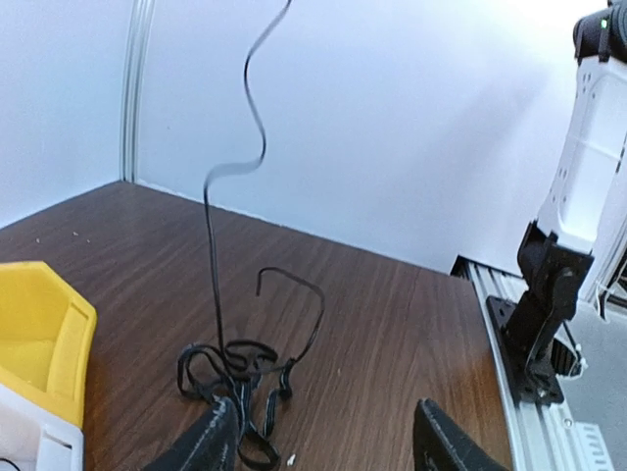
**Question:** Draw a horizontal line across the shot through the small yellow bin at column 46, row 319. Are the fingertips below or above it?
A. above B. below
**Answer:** B

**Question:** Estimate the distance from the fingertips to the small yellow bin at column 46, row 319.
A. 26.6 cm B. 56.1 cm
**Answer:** A

